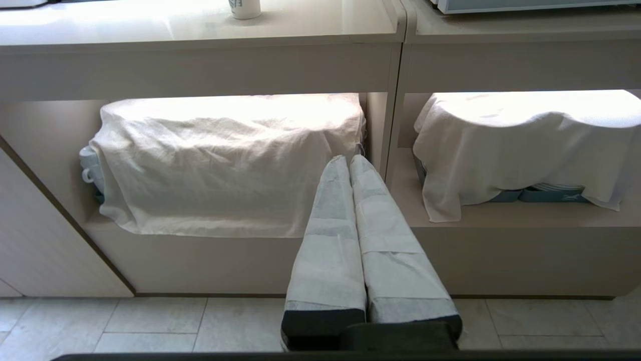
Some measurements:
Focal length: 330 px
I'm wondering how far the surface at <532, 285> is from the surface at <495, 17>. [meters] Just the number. 0.896
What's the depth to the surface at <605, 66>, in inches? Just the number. 21.8
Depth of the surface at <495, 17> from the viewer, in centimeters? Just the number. 56.0
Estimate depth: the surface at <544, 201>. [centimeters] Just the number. 91.4
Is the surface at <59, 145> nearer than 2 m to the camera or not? yep
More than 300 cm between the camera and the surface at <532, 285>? nope
